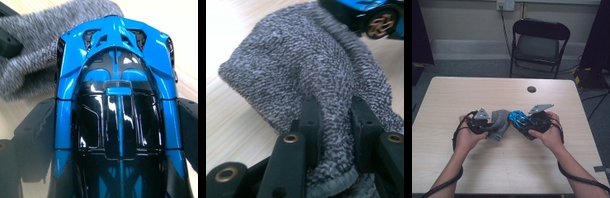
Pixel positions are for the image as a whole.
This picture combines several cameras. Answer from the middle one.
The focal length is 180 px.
Q: So how far away from us is the spot at (323, 96) in this picture, in inches?
A: Looks like 3.6in.
Q: How far do you reckon the grey cloth seen at (306, 65) is from the spot at (320, 16), in inches?
A: Best guess: 1.9in.
Q: distance from camera to the grey cloth seen at (306, 65), in inches?
A: Depth: 3.9in.
Q: Of the spot at (323, 120) and the spot at (343, 40), which has the smaller depth?
A: That would be the spot at (323, 120).
Q: How far away from the viewer does the spot at (320, 16) sit, in inches?
A: That's 4.9in.
